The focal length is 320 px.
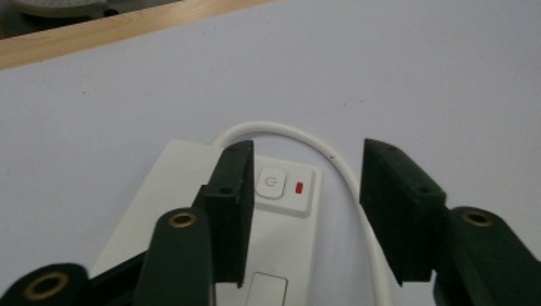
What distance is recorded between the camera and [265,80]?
0.26 meters

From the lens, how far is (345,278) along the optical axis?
15.4 centimetres

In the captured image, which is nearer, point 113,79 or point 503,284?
point 503,284

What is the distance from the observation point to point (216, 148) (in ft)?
0.57

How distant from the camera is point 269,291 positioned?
0.407 feet

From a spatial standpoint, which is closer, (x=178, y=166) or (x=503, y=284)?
(x=503, y=284)

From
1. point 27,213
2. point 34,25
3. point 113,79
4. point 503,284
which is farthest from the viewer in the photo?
point 34,25

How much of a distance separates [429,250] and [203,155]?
0.398 feet

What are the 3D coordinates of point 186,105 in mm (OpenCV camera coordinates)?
(-60, -34, 231)

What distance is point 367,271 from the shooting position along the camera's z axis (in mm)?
157

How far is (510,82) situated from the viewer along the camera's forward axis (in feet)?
0.90

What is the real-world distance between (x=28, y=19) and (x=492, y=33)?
1805mm

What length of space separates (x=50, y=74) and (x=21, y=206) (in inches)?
4.83

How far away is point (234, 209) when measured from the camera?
0.08 metres

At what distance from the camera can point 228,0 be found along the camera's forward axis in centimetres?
38.8

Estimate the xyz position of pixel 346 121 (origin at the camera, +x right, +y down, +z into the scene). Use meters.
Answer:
(0.054, -0.022, 0.228)

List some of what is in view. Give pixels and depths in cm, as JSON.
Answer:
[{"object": "small red indicator", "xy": [299, 188], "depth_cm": 15.6}]

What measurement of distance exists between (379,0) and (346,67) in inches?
6.22
